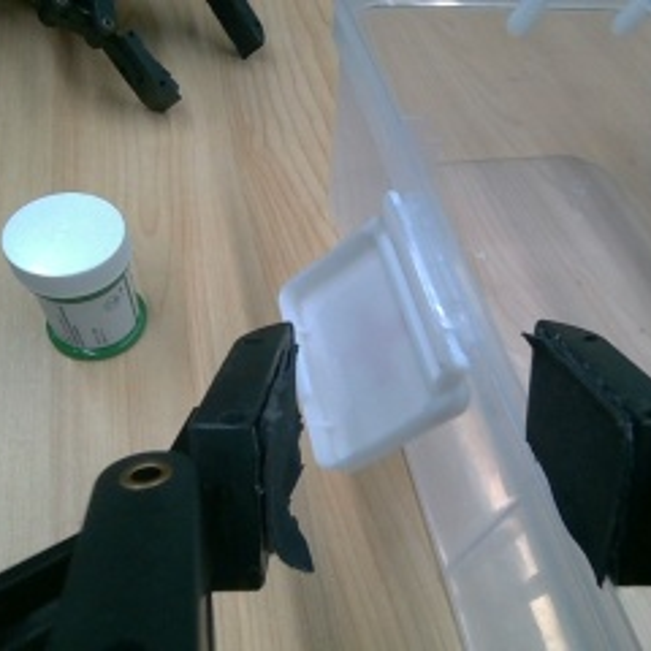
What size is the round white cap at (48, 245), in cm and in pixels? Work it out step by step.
Actual size ~ 4.0 cm
Edges: (4, 245), (128, 245)
Size in the image = 128 - 4 = 124 px
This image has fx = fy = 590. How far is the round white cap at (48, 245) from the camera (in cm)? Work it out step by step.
Distance = focal length * actual size / size in the image = 590 * 4.0 / 124 = 19.0 cm
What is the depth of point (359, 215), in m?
0.266
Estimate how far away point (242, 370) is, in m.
0.087
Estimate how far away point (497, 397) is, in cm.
12.0
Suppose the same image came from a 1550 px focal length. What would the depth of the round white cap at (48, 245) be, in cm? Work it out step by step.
Distance = focal length * actual size / size in the image = 1550 * 4.0 / 124 = 50.0 cm
